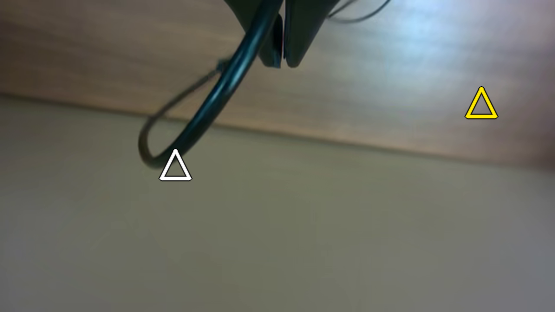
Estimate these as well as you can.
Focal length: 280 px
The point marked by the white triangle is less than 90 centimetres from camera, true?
Yep

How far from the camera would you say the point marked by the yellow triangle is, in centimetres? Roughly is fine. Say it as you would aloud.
Fifty-nine centimetres

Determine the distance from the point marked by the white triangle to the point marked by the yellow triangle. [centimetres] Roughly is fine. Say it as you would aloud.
Sixty-three centimetres

